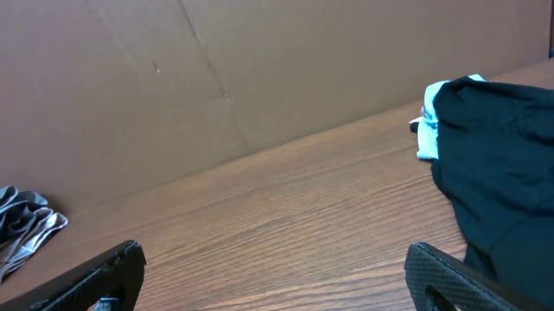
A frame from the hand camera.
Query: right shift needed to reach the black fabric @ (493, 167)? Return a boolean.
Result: True
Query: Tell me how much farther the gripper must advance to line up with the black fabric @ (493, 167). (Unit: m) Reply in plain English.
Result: Roughly 0.207 meters ahead of the tips.
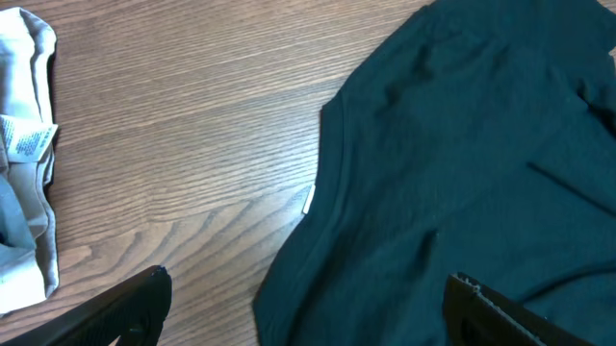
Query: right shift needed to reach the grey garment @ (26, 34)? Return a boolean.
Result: False
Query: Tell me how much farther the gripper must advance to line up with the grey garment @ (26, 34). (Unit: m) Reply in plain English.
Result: Roughly 0.213 meters ahead of the tips.
